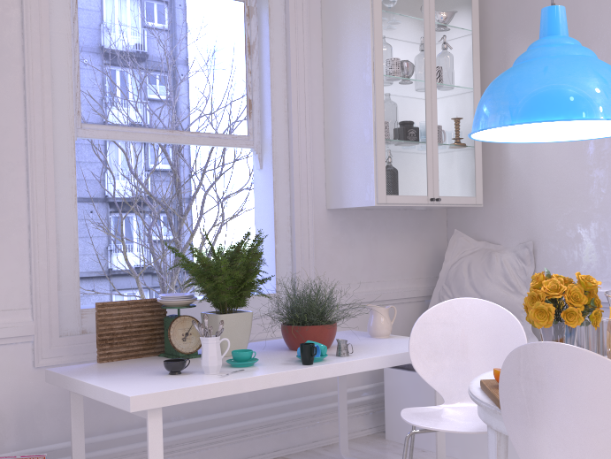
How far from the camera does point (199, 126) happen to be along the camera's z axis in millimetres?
3906

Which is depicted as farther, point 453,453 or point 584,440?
point 453,453

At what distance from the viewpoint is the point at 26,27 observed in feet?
10.7

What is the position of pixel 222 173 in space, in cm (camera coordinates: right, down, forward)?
(-57, -38, 543)

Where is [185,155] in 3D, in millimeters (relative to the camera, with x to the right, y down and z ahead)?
(-1126, -696, 7462)

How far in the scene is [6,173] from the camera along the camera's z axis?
3.20 metres

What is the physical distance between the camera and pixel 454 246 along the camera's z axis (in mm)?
4503

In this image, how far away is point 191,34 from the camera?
3890 millimetres

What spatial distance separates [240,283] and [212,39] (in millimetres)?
1403

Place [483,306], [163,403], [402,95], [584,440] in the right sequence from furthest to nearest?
1. [402,95]
2. [483,306]
3. [163,403]
4. [584,440]

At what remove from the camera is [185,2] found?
3.87 metres

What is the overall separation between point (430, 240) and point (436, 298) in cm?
38

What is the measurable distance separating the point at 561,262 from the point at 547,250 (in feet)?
0.36

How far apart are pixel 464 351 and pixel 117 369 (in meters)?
1.30

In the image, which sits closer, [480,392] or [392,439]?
[480,392]

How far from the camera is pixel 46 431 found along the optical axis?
3267mm

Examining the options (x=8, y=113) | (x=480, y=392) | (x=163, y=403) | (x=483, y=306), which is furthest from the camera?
(x=8, y=113)

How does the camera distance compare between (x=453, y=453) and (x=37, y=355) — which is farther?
(x=453, y=453)

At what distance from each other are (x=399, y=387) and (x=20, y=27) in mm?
2447

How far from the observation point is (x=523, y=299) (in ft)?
13.9

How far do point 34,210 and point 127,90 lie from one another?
0.76 m

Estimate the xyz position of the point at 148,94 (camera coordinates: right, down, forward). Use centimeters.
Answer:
(-74, -63, 374)

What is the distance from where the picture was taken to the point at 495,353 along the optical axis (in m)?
2.91
